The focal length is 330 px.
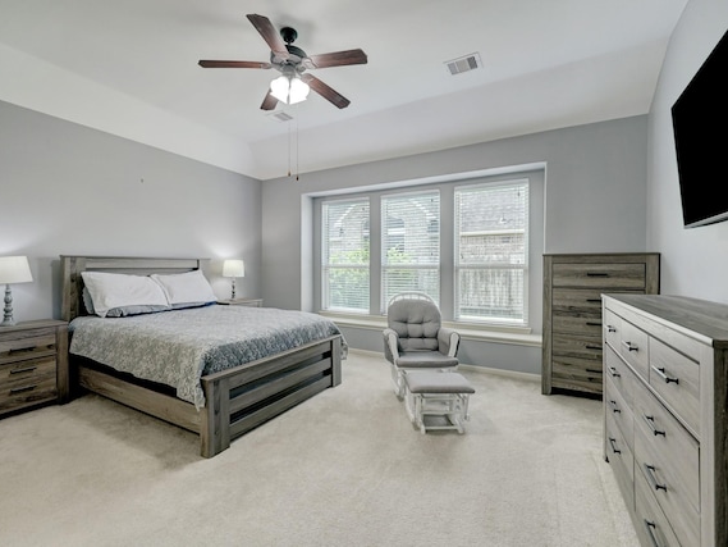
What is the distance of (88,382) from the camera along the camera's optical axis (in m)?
3.11

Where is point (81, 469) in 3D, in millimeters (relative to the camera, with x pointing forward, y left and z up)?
(2087, 1791, -1240)

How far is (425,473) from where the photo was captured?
2.07m

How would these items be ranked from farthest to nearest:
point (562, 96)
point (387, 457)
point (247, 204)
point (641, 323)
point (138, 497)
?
point (247, 204)
point (562, 96)
point (387, 457)
point (138, 497)
point (641, 323)

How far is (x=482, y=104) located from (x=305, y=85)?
78.8 inches

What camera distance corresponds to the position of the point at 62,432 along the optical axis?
2.56 metres

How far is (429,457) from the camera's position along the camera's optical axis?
7.36 ft

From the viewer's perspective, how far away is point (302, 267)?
5440mm

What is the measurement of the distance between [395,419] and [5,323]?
350 cm

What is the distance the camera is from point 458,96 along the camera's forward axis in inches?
141

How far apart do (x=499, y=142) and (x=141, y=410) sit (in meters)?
4.48

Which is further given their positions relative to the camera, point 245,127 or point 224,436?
point 245,127

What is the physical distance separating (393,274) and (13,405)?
4230 millimetres

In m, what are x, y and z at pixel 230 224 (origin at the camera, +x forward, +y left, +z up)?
(5.26, 2.11, 0.77)

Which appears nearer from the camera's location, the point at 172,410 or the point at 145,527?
the point at 145,527

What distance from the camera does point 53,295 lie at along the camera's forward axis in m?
3.41

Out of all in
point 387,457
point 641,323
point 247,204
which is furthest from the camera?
point 247,204

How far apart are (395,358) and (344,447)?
3.38 feet

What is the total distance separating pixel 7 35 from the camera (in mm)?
2721

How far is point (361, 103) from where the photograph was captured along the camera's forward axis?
3.81 metres

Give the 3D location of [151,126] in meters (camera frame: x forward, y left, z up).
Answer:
(4.07, 2.62, 1.81)

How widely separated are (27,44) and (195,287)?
8.71 ft

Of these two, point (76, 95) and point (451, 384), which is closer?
point (451, 384)
